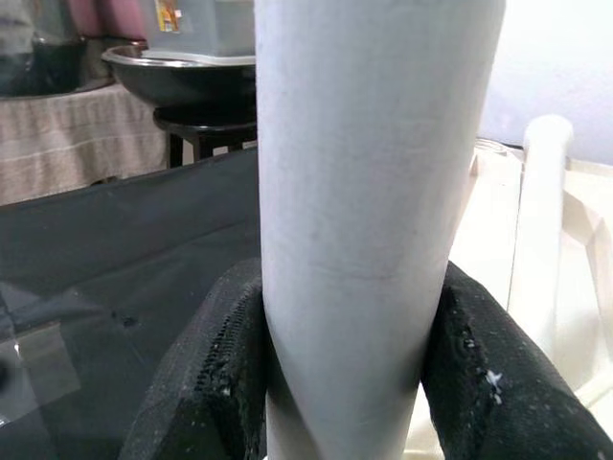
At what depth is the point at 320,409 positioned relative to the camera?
0.237 ft

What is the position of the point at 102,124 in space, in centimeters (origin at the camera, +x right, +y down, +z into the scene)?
(-44.8, -22.2, 82.8)

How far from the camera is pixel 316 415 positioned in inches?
2.89

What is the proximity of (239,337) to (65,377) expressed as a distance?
0.611 feet

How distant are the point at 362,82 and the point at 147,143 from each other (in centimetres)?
95.1

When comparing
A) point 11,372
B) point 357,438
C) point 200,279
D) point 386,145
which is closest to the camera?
point 386,145

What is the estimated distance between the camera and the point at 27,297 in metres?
0.249

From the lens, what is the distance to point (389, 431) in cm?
7.8

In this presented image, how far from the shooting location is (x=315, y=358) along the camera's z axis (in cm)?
6.6

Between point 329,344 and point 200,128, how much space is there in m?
0.703

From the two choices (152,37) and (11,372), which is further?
(152,37)

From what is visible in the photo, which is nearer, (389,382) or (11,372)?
(389,382)

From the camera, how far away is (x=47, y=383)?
7.63 inches

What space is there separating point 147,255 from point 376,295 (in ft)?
0.889

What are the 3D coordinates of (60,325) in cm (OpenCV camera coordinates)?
(-14.9, 5.9, 22.9)

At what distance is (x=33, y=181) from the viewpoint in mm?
769

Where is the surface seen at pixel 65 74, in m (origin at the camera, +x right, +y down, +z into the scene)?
(-0.508, -0.316, 0.793)

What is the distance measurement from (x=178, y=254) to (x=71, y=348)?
3.94 inches

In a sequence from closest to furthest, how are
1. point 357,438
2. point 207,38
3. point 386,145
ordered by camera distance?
point 386,145 < point 357,438 < point 207,38

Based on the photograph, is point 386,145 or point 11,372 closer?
point 386,145

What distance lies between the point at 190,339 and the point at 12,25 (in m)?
0.950

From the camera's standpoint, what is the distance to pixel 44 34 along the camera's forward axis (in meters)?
0.764

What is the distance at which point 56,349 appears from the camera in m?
0.213
